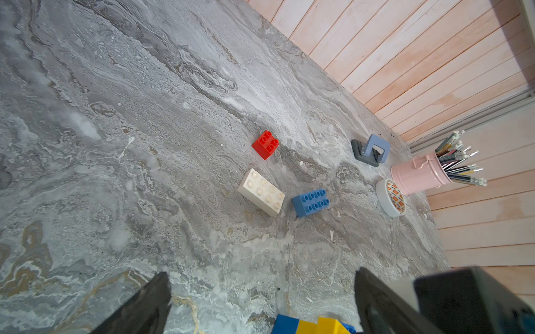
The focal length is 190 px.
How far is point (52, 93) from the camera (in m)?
0.186
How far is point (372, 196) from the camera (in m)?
0.457
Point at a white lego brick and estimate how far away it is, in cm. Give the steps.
Location: (255, 188)
Edge pixels: (243, 178), (281, 207)
Apparent span = sqrt((281 - 243)^2 + (207 - 178)^2) = 48 px
True span ≈ 6.5 cm
Depth = focal length * true span / apparent span = 190 * 6.5 / 48 = 25.7 cm
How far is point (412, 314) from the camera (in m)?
0.064
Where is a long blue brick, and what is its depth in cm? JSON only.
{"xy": [311, 202], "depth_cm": 30.3}
